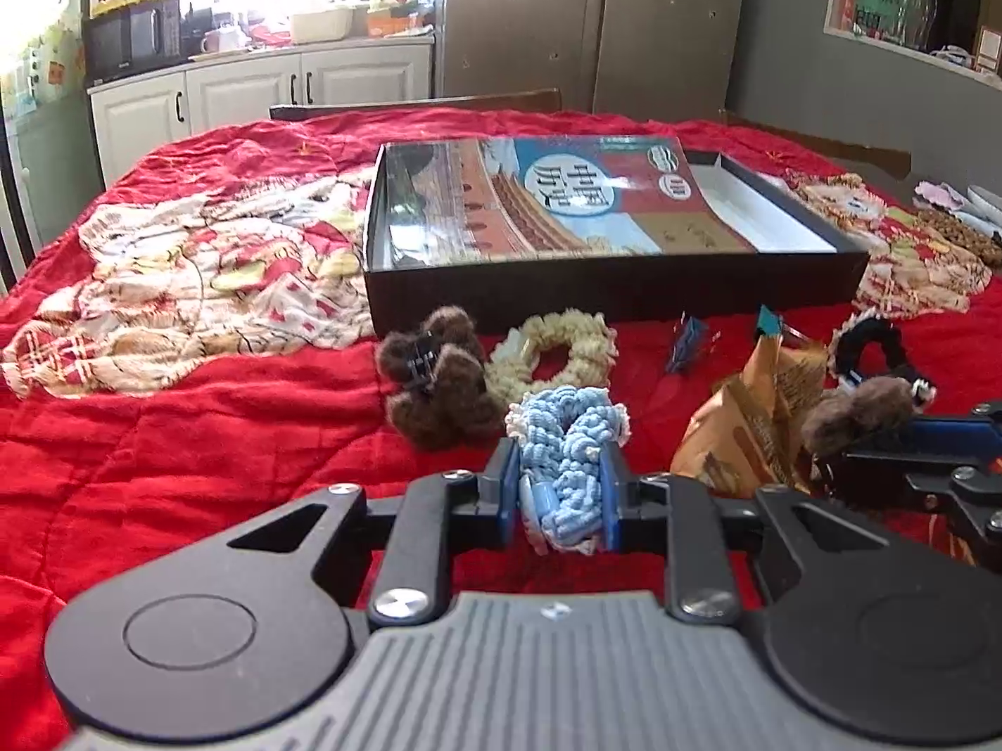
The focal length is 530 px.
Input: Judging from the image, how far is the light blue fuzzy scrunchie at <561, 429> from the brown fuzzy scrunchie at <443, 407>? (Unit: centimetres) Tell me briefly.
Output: That's roughly 5.4 cm.
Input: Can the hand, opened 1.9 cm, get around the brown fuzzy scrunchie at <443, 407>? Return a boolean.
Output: False
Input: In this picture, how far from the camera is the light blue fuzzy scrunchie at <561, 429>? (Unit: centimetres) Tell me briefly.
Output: It's 15.8 cm away.
